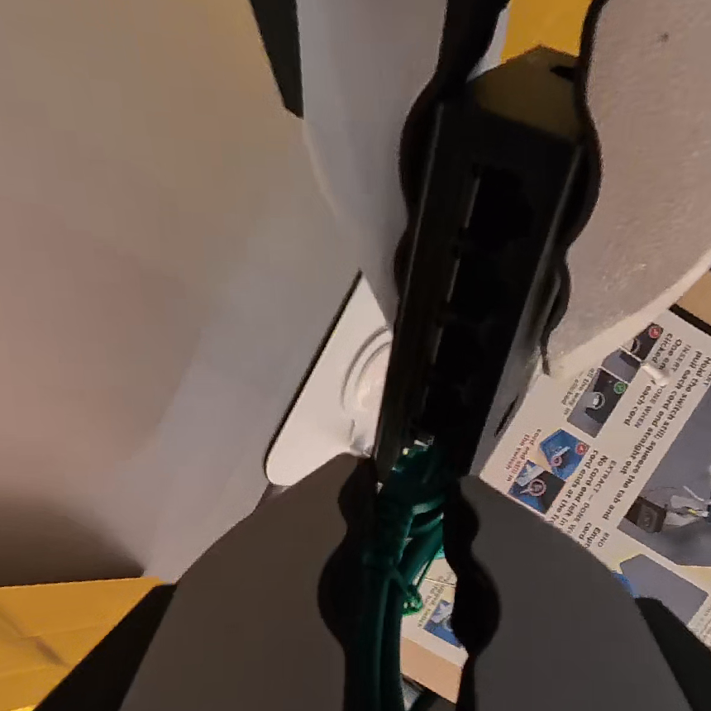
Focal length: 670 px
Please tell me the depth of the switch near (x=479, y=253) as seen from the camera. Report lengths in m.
approx. 0.122 meters
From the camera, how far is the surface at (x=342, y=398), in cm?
approx. 55.5 centimeters
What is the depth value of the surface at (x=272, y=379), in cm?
approx. 48.5 centimeters
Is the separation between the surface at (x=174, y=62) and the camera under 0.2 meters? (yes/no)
no
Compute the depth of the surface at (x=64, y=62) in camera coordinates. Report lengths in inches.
approx. 11.9 inches
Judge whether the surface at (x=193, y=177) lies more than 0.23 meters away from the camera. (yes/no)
yes
